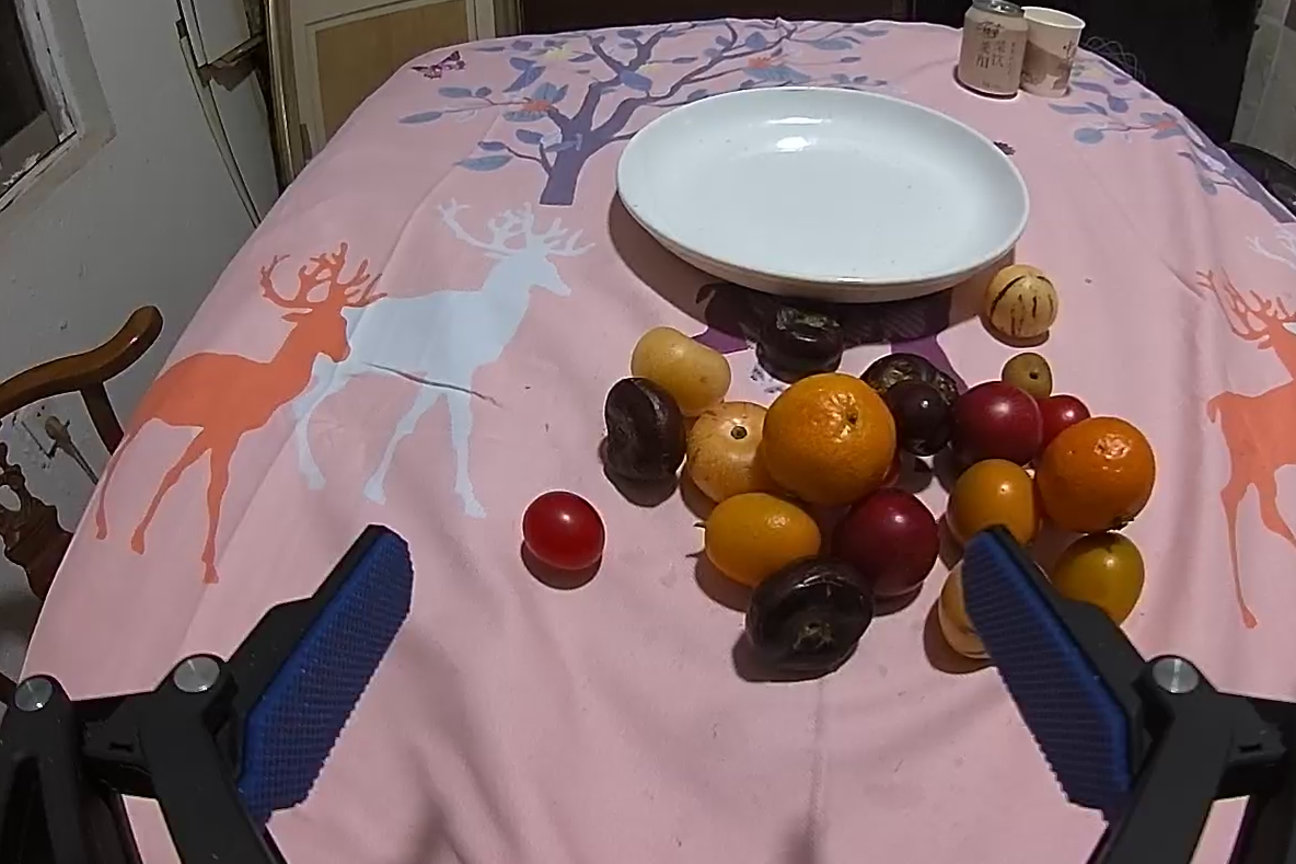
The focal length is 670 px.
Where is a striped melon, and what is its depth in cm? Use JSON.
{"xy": [1020, 301], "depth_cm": 31.6}
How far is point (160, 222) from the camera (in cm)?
108.6
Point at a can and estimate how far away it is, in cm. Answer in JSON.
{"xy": [993, 49], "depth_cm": 55.2}
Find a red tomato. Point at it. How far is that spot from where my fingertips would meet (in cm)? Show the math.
Where the fingertips would meet: at (682, 521), depth ≈ 13.1 cm
Red tomato: at (564, 529), depth ≈ 23.3 cm
Forward = object depth - fingertip depth = 23.3 - 13.1 = 10.2 cm
Right of the fingertips ≈ -4.3 cm
Down from the fingertips ≈ 3.1 cm
Total distance = √(forward² + right² + down²) = √(10.2² + (-4.3)² + 3.1²) = 11.5 cm
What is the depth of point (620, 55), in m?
0.661
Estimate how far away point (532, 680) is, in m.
0.205
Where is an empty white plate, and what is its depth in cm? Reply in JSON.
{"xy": [673, 195], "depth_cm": 42.1}
